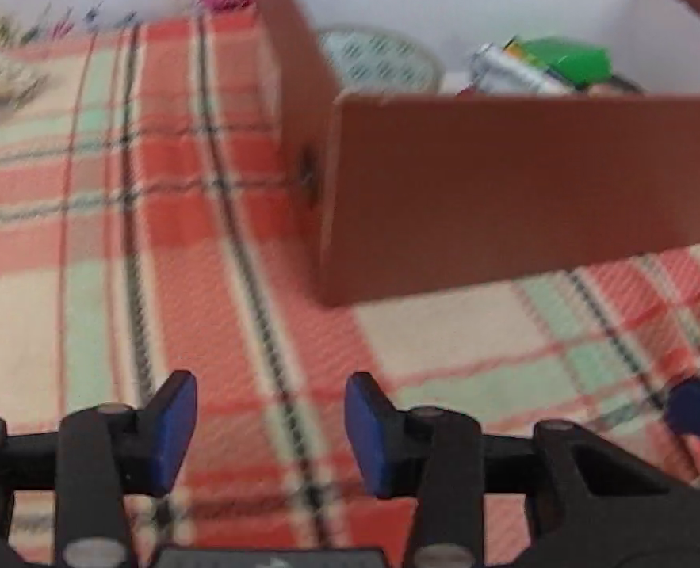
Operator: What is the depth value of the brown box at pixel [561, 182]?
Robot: The depth is 0.218 m.
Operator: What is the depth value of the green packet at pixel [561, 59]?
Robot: The depth is 0.329 m.
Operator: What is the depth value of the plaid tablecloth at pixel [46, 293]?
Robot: The depth is 0.231 m.
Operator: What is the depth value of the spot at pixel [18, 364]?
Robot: The depth is 0.207 m.
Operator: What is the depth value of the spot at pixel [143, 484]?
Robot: The depth is 0.092 m.
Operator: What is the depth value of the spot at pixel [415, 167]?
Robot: The depth is 0.194 m.
